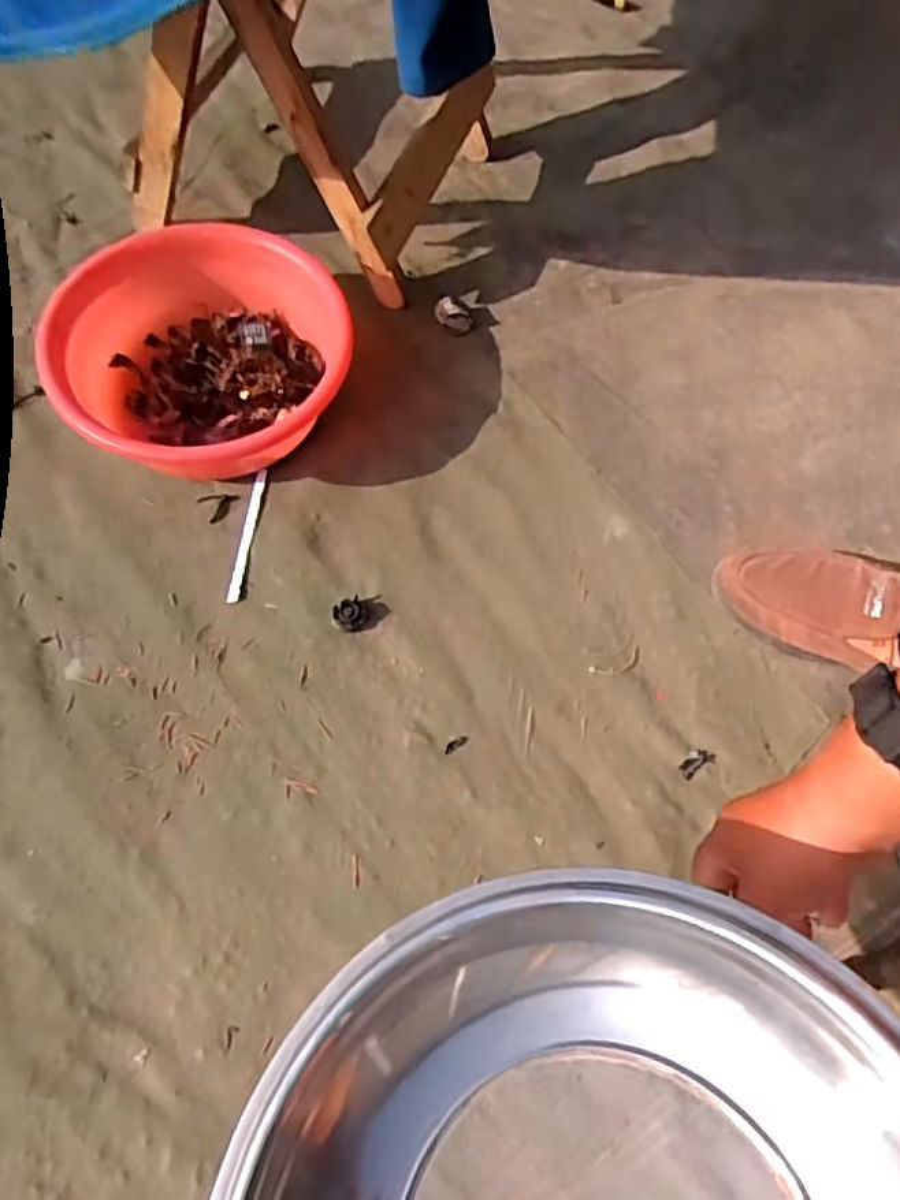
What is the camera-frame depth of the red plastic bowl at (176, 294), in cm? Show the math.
Edge pixels: (35, 352), (352, 352)
Physical span parallel to the image plane ≈ 28.6 cm
Apparent span = 352 − 35 = 317 px
Focal length ≈ 770 px
Depth = focal length × physical span ÷ apparent span = 770 × 28.6 ÷ 317 = 69.5 cm
